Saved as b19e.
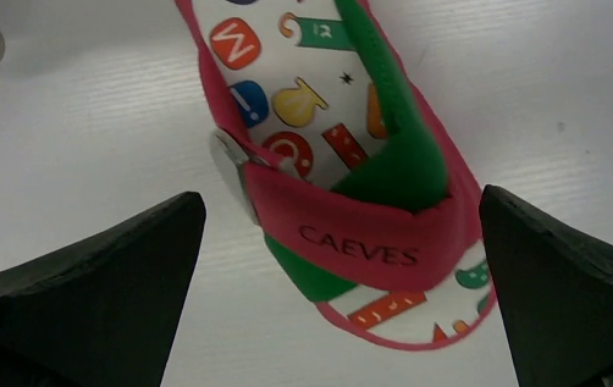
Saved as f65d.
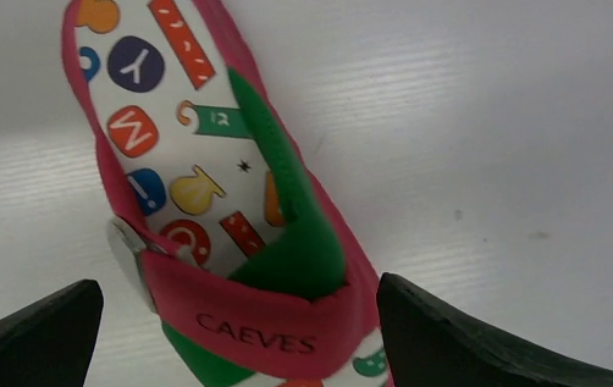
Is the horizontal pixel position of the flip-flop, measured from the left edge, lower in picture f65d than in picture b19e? yes
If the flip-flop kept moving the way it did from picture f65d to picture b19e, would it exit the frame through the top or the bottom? the top
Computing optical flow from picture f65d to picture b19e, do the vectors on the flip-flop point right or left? right
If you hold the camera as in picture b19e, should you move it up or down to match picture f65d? up
